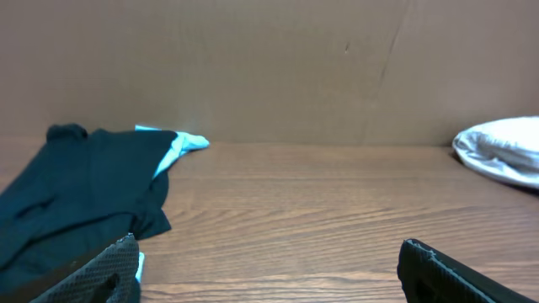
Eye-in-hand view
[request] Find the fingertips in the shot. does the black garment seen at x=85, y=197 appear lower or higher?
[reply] higher
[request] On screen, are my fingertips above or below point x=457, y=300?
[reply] above
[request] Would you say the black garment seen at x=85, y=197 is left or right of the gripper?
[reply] left
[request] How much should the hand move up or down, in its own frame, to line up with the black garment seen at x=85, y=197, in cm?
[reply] down 13.6
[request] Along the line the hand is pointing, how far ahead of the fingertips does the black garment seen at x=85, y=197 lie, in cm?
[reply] 22.0
